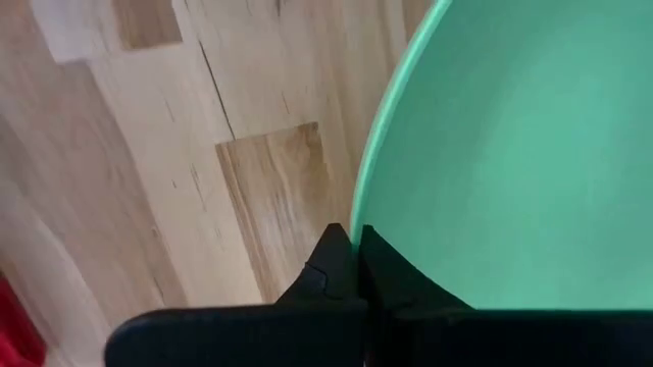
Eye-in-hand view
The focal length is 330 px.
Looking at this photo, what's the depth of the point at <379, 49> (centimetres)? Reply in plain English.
In this image, the depth of the point at <379, 49> is roughly 13.8 centimetres.
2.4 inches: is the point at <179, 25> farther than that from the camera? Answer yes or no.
Yes.
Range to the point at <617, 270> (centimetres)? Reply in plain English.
Relative to the camera, the point at <617, 270> sits at a depth of 16.9 centimetres.
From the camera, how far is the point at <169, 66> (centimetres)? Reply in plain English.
From where the picture was taken, the point at <169, 66> is about 12.4 centimetres away.
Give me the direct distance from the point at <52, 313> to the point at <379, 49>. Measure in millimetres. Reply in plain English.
The estimated distance from the point at <379, 49> to the point at <52, 313> is 178 millimetres.
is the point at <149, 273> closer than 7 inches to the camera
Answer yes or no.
Yes.
